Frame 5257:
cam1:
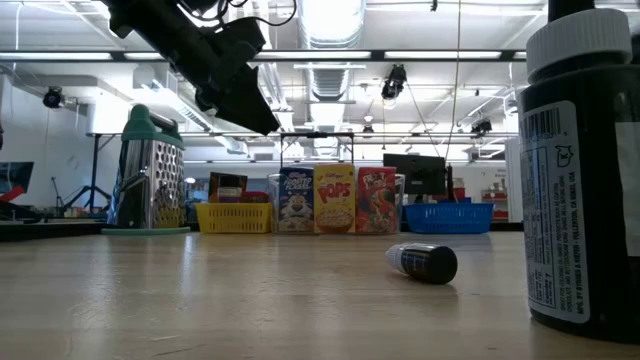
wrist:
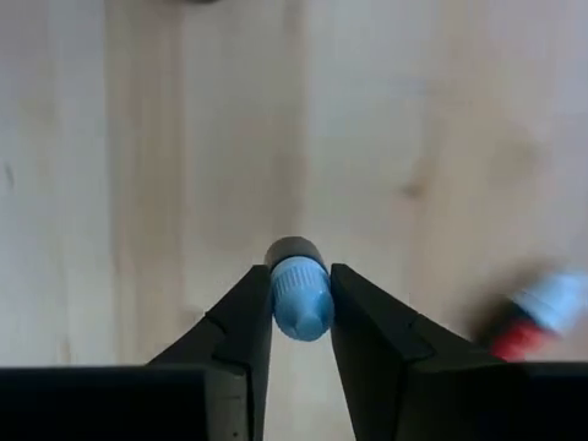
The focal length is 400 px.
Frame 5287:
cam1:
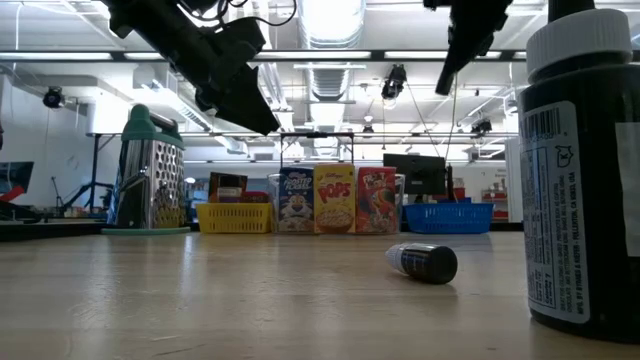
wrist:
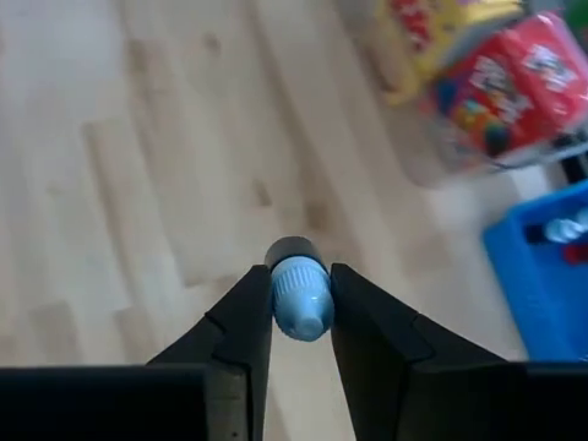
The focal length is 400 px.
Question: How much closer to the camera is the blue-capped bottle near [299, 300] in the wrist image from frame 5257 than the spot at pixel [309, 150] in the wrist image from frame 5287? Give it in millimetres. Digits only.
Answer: 260

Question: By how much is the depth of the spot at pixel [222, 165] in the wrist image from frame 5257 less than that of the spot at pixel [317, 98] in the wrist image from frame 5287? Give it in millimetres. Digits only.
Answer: 217

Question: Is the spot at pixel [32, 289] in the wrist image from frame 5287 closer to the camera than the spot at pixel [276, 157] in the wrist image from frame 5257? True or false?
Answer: false

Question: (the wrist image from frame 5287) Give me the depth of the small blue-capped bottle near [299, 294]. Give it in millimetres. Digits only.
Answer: 93

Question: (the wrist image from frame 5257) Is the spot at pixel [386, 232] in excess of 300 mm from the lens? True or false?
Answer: false

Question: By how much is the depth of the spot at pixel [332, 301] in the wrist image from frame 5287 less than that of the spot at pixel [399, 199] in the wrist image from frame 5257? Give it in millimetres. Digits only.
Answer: 55

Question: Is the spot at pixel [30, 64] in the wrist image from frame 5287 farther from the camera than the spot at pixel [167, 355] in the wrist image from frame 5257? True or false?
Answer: true

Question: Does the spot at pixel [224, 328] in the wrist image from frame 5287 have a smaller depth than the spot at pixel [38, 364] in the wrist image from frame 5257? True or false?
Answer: true

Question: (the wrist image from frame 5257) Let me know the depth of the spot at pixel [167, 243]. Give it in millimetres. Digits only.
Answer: 146

